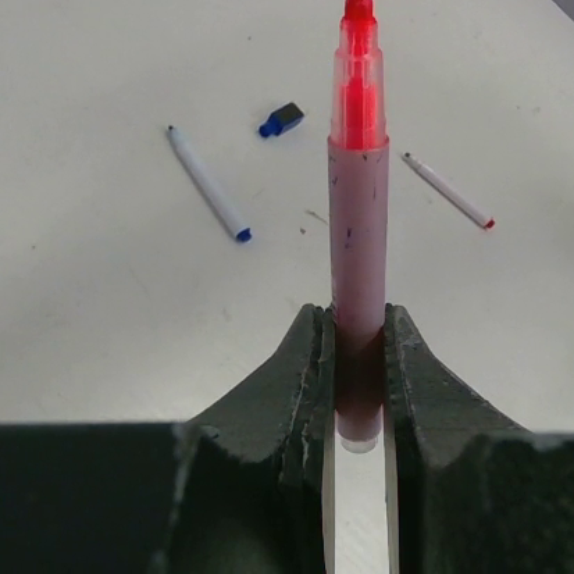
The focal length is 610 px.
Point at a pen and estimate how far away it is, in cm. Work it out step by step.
Pixel: (216, 198)
Opposite edges: (168, 128), (246, 241)
Size in pixels = √((246 − 168)² + (241 − 128)²) = 137 px
Physical size ≈ 8.6 cm
Depth = focal length × physical size / size in pixels = 610 × 8.6 / 137 = 38.3 cm
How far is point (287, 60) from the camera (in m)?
0.450
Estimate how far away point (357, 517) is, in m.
0.315
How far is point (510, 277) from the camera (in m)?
0.456
